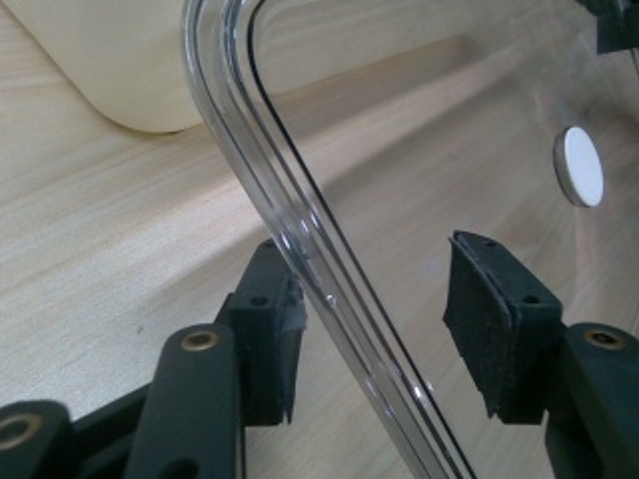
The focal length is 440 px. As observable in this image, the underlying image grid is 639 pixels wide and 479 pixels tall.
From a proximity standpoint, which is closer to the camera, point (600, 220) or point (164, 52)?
point (164, 52)

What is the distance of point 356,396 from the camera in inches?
5.63

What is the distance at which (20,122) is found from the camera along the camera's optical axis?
0.154 m

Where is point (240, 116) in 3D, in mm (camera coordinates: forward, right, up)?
(82, -15, 23)

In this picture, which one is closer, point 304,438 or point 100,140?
point 304,438

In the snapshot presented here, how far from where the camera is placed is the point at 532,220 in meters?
0.220

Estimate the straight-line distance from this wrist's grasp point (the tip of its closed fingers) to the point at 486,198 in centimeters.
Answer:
12.4

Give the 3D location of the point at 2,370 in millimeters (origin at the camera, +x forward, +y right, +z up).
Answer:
(115, -82, -34)

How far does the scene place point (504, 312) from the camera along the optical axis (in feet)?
0.228

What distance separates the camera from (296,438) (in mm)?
130

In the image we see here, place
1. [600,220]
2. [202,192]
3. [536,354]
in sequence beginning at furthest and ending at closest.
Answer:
[600,220]
[202,192]
[536,354]

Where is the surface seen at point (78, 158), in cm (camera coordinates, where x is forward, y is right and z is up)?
(15.5, -8.4, 2.8)

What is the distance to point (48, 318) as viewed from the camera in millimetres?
125

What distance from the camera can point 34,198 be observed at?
0.466 ft

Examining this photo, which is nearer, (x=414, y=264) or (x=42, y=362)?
(x=42, y=362)

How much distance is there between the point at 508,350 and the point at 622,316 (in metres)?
0.193

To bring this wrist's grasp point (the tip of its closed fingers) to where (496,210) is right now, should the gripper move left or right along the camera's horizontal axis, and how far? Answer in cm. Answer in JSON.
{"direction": "right", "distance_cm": 7.4}

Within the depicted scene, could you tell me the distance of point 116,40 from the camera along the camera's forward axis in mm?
133

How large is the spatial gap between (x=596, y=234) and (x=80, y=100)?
26.1cm

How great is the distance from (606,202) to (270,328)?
0.860ft

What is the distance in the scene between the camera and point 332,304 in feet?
0.271

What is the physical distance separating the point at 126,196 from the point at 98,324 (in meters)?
0.047

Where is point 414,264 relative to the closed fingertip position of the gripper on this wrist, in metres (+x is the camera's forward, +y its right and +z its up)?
(0.060, 0.024, -0.002)

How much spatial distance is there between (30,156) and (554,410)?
167 millimetres

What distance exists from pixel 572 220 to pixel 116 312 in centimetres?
22.8

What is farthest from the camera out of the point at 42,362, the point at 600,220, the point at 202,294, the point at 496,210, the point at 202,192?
the point at 600,220

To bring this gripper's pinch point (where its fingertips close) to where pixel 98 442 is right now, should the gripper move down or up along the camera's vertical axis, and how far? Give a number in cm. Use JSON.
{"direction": "down", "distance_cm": 2.1}
